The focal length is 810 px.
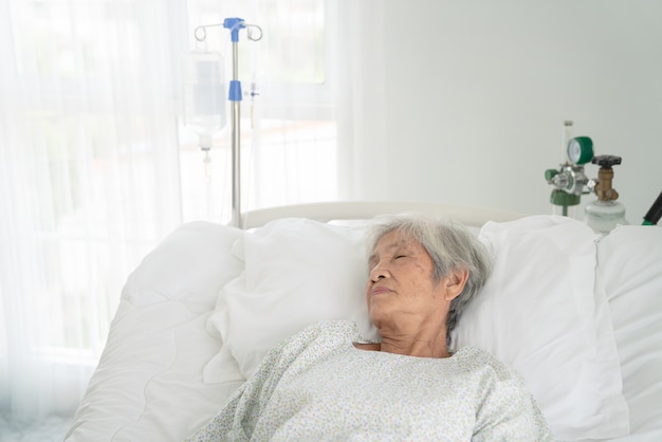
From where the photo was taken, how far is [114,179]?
298 centimetres

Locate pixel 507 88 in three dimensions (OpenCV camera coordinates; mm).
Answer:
(569, -429, 2631)

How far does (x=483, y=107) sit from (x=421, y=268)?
3.44 feet

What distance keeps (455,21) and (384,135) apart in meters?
0.44

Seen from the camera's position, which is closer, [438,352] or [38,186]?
[438,352]

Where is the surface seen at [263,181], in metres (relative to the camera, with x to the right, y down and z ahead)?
(-0.23, -0.14, 2.83)

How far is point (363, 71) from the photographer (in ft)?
8.84

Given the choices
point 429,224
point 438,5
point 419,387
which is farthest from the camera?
point 438,5

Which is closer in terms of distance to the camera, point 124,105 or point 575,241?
point 575,241

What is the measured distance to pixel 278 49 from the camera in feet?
8.92

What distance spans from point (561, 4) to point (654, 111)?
0.44 meters

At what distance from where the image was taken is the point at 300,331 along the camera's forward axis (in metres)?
1.74

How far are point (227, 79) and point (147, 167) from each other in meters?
0.44

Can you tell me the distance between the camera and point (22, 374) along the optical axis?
10.5 ft

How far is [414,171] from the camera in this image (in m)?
2.77

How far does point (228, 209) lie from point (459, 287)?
140 cm

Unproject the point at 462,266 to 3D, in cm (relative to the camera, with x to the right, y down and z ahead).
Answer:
(29, 10, 179)

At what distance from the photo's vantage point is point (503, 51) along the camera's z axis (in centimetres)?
260

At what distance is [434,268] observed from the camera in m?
1.78

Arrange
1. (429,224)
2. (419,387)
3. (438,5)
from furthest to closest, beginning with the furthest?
(438,5) > (429,224) > (419,387)

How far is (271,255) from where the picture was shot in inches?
79.7

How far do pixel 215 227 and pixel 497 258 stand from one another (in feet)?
2.64

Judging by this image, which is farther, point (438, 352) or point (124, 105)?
point (124, 105)
